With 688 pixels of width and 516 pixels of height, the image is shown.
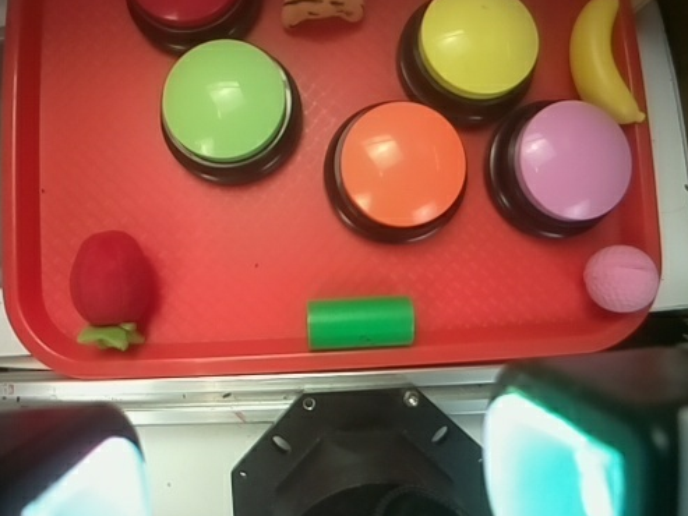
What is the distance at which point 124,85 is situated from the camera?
0.949 ft

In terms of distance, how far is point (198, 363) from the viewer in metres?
0.268

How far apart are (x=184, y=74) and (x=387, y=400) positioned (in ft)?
0.722

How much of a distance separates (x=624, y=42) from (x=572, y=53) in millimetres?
38

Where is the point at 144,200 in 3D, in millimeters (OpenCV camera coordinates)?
(-126, -37, 285)

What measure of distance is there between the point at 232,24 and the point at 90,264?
0.168 m

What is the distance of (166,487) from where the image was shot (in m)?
0.279

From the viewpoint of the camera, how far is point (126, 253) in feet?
0.828

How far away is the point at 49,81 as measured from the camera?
28.7 centimetres

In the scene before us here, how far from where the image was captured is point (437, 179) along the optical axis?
264 millimetres

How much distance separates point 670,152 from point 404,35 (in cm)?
20.5

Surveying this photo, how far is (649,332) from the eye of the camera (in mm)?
321

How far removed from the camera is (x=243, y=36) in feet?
0.963

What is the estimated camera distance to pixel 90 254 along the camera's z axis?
24.7 centimetres

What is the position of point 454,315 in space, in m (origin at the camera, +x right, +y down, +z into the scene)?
(0.070, 0.037, 0.294)

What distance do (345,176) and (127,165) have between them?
141mm

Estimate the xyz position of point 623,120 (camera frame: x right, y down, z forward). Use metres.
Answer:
(0.184, -0.090, 0.300)

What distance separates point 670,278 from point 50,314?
1.352 feet
